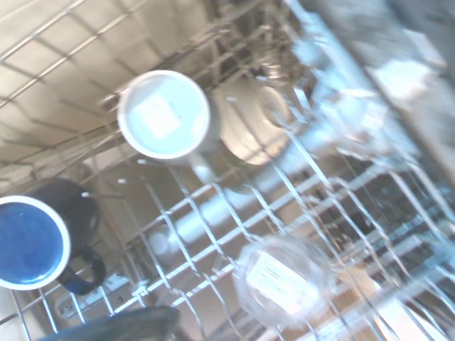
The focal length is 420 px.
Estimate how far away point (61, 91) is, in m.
0.41
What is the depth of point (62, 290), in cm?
46.5
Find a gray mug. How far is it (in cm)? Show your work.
Pixel: (165, 115)
Edges: (157, 160), (193, 82)
Apparent size = sqrt((193 - 157)^2 + (160 - 82)^2) = 86 px
Real size: about 7.3 cm
Distance = focal length * real size / apparent size = 420 * 7.3 / 86 = 35.7 cm
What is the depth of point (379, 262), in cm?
41.5
